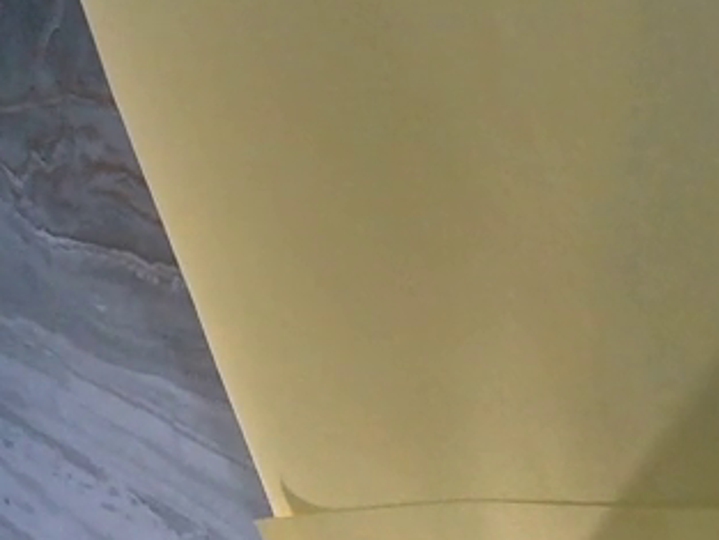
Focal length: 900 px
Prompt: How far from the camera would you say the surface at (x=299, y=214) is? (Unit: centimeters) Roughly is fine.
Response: Its depth is about 9 centimeters.

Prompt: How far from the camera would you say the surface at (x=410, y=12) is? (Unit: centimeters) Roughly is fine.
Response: Its depth is about 8 centimeters.

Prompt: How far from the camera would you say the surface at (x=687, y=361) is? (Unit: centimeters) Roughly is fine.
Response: Its depth is about 7 centimeters.

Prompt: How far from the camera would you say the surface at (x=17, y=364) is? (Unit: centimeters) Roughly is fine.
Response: Its depth is about 15 centimeters.

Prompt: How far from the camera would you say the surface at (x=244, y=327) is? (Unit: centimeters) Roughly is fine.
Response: Its depth is about 10 centimeters.

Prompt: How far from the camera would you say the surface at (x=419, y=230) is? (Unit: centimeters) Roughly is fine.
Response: Its depth is about 8 centimeters.

